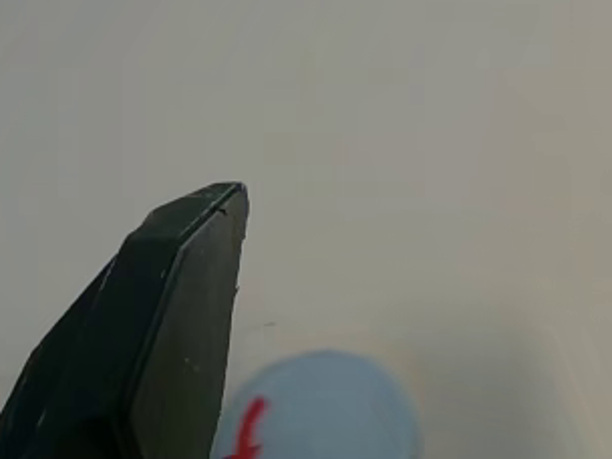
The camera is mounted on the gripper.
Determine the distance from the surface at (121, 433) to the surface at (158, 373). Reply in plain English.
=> As the crow flies, the surface at (121, 433) to the surface at (158, 373) is 9 mm.
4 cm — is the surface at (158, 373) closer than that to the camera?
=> no
